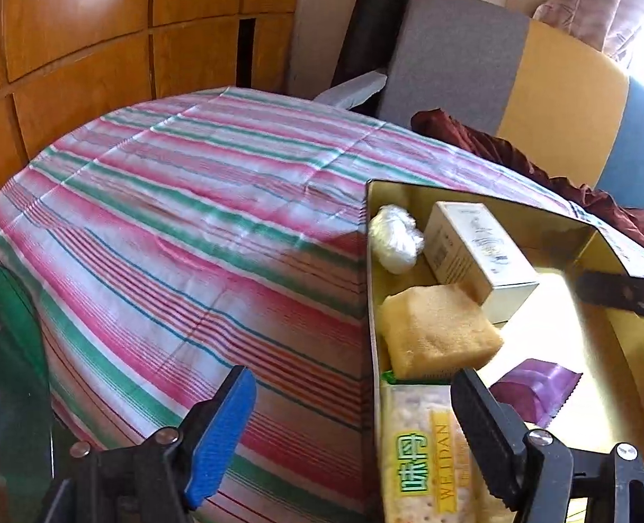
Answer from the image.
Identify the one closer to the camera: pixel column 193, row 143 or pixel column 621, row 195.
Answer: Pixel column 193, row 143.
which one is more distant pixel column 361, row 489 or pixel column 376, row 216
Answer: Pixel column 376, row 216.
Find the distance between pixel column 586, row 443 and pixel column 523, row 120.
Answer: About 93.6 centimetres.
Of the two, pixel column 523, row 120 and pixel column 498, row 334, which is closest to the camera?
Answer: Pixel column 498, row 334.
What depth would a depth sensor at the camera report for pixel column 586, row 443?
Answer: About 15.3 centimetres.
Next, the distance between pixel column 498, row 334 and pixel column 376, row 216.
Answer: About 13.5 centimetres.
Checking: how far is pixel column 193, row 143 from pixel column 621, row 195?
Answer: About 118.6 centimetres.
